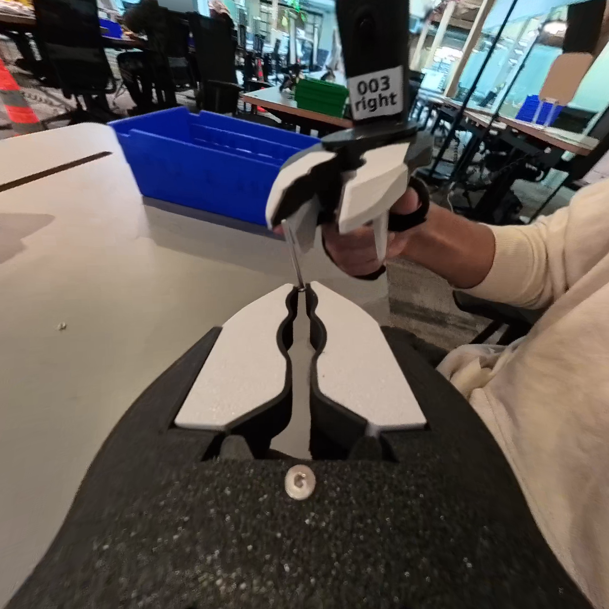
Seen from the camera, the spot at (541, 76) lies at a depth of 346.6 cm.
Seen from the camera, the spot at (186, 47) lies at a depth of 289.7 cm.
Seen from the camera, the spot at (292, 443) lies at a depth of 20.2 cm.
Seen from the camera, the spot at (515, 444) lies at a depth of 26.6 cm.
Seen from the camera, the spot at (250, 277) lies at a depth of 33.3 cm.
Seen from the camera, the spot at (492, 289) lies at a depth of 35.0 cm.
